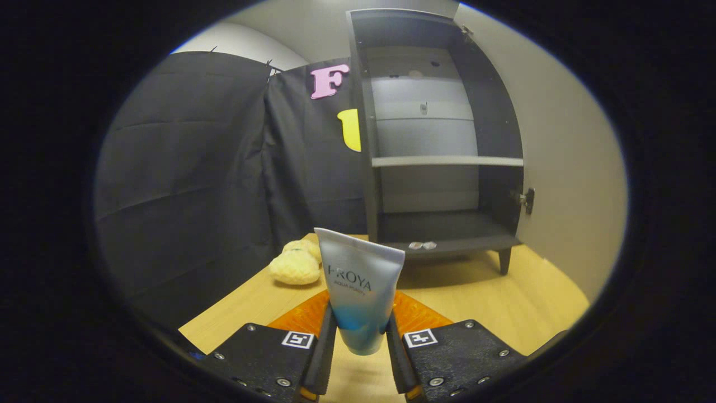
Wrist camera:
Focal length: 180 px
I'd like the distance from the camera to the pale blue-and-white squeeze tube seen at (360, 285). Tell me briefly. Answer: Its depth is about 8.8 cm.
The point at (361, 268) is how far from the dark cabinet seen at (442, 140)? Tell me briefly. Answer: They're about 61.0 cm apart.
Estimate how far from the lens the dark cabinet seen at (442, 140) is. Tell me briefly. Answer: Somewhere near 54.8 cm.
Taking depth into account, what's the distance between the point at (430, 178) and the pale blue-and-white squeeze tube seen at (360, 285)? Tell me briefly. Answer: The distance is about 52.6 cm.
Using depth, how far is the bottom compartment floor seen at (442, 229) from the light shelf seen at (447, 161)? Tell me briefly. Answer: ~21.3 cm
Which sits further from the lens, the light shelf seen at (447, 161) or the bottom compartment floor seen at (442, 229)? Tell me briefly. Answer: It's the bottom compartment floor.
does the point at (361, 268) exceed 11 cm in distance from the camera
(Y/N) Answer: N
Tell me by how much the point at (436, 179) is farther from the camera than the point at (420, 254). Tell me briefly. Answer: 21.7 cm.
